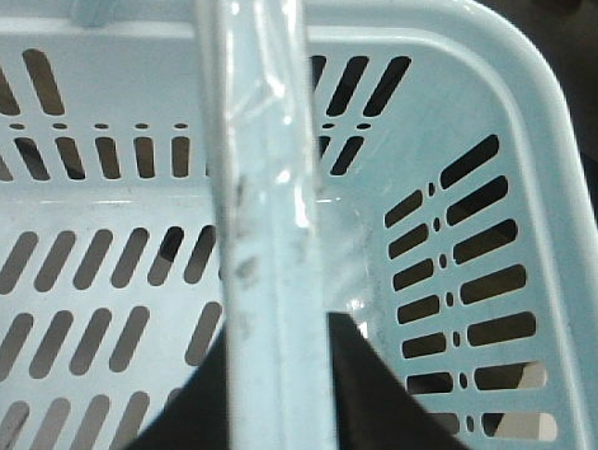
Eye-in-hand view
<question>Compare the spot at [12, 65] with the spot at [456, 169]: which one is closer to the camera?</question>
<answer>the spot at [12, 65]</answer>
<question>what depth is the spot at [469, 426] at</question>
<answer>26.6 cm</answer>
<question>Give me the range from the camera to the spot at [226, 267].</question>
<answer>8.4 cm</answer>
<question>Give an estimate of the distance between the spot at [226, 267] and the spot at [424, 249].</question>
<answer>22.8 cm</answer>
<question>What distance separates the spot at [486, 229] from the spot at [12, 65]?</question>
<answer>19.6 cm</answer>
